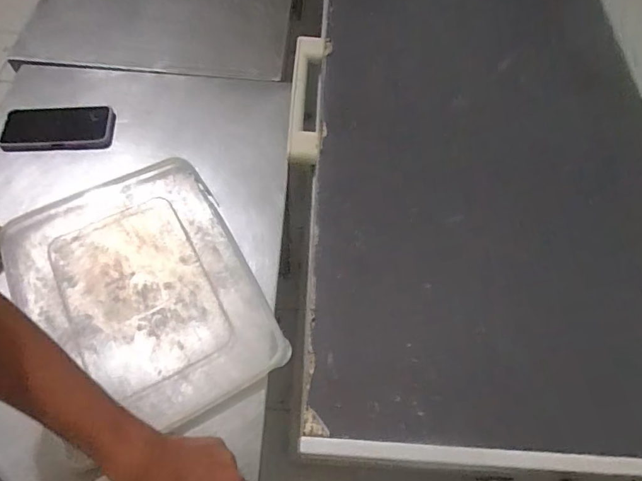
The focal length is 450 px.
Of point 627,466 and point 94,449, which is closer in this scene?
point 94,449

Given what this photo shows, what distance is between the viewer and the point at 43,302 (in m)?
0.57

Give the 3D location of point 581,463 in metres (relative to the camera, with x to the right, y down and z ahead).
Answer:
(0.286, 0.245, 0.504)

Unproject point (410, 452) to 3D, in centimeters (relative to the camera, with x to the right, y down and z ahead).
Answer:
(9.6, 22.9, 48.9)

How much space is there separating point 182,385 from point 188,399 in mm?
18

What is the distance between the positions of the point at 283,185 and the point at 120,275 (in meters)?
0.27

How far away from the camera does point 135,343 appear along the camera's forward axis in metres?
0.55

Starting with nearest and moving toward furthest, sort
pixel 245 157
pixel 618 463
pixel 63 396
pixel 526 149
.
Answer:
pixel 63 396, pixel 618 463, pixel 526 149, pixel 245 157

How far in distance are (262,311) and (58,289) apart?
0.894 feet

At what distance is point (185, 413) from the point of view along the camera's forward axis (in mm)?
525

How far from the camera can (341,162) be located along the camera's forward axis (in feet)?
2.20

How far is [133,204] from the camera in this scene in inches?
24.89

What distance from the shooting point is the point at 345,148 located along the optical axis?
26.83 inches

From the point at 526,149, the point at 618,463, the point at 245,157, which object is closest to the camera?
the point at 618,463

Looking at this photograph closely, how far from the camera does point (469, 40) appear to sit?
0.80 meters

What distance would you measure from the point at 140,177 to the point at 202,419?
0.35 m

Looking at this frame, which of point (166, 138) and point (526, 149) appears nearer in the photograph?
point (526, 149)

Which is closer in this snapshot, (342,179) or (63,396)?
(63,396)

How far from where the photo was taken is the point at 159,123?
723 millimetres

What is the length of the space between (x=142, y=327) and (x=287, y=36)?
33.39 inches

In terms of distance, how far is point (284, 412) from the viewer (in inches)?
49.39

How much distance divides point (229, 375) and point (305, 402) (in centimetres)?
10.3

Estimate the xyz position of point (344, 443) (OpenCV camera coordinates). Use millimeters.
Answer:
(25, 219, 487)
